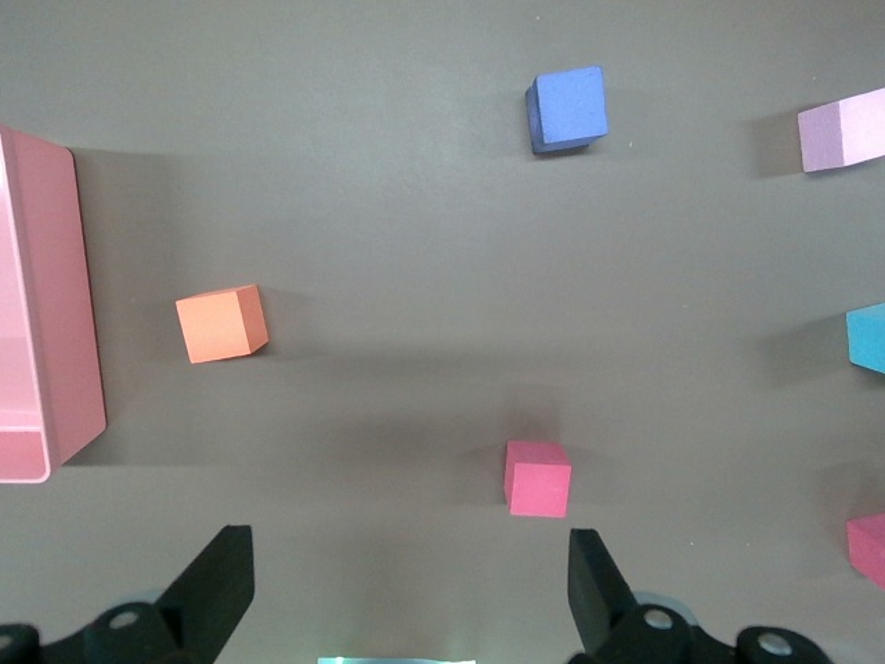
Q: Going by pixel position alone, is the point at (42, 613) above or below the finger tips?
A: below
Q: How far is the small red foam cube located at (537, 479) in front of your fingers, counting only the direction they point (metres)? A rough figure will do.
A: approximately 0.37 m
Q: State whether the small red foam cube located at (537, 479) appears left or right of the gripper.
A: right
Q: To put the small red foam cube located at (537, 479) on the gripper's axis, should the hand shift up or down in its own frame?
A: down
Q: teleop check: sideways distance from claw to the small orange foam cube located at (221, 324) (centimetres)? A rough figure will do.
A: left 20 cm
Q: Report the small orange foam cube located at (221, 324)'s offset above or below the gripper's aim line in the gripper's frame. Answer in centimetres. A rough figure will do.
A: up 4 cm
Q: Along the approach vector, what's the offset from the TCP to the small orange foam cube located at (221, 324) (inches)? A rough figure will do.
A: approximately 14 in
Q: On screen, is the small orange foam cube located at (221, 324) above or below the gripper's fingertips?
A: above
